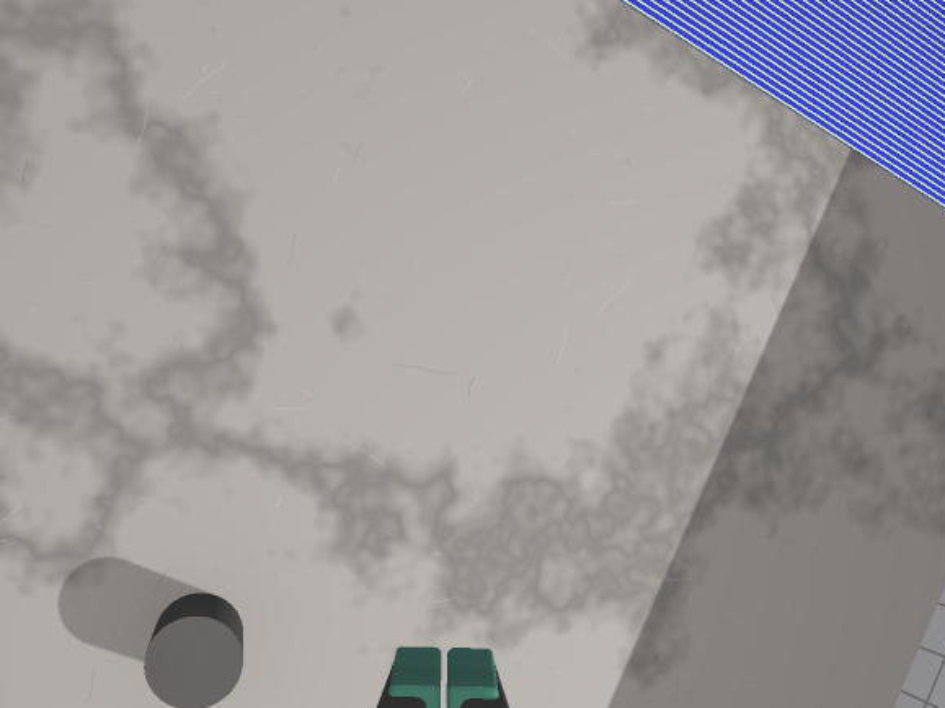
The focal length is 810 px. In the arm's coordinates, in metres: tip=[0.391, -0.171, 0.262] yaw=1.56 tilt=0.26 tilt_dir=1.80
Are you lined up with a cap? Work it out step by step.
Cap: at (195, 651)
Going straight down, the gripper lands at: (328, 521)
Error right in the picture ≈ -0.049 m
Error up in the picture ≈ -0.039 m
Picture right, in the arm's axes = (cos(yaw), sin(yaw)) = (cos(1.56), sin(1.56)) = (0.011, 1.000)
Picture up, in the arm's axes = (-sin(yaw), cos(yaw)) = (-1.000, 0.011)
Move = error right * picture right + error up * picture up = -0.049 * (0.011, 1.000) + (-0.039) * (-1.000, 0.011) = (0.038, -0.049) m
Goal = tip + move = (0.391, -0.171) + (0.038, -0.049) = (0.429, -0.220) m
Distance to move = sqrt(0.038^2 + (-0.049)^2) = 0.062 m
Lined up (within 0.02 m)? 0.062 >= 0.02, so no
